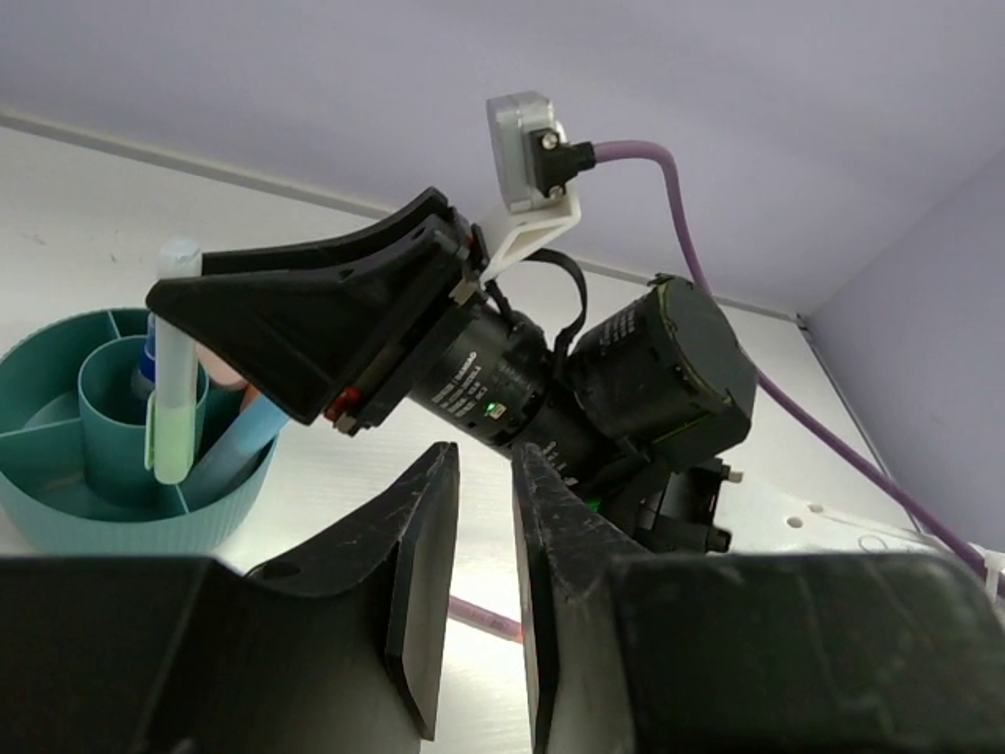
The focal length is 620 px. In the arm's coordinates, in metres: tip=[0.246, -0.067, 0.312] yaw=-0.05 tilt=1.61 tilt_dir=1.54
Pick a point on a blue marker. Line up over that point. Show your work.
Blue marker: pixel (222, 470)
Spot straight below the gripper: (283, 729)
Error right in the picture ≈ -0.073 m
Error up in the picture ≈ 0.113 m
Picture right, in the arm's axes = (cos(yaw), sin(yaw)) = (cos(-0.05), sin(-0.05)) = (0.999, -0.050)
Picture up, in the arm's axes = (-sin(yaw), cos(yaw)) = (0.050, 0.999)
Move = error right × picture right + error up × picture up = -0.073 × (0.999, -0.050) + 0.113 × (0.050, 0.999) = (-0.067, 0.117) m
Target = tip + move = (0.246, -0.067) + (-0.067, 0.117) = (0.179, 0.050) m
Length of the move = √((-0.067)² + 0.117²) = 0.135 m
Lined up before moving (within 0.02 m)? 0.135 ≥ 0.02, so no
